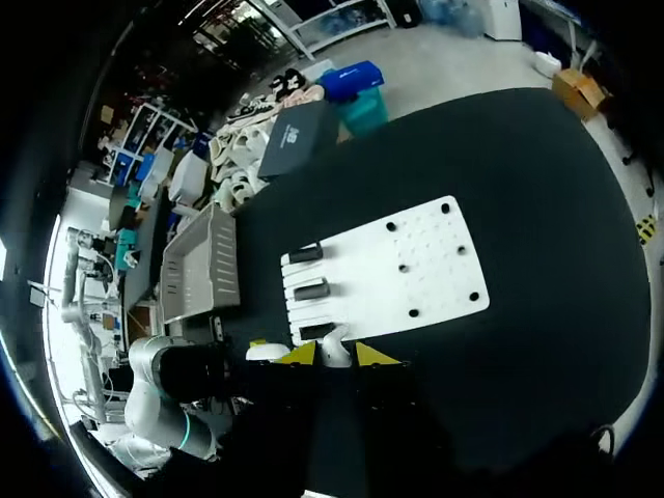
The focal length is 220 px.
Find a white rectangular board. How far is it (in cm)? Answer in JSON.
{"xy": [418, 269], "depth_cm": 27.0}
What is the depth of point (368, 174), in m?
0.34
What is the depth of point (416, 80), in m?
1.19
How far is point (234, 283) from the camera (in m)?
0.43
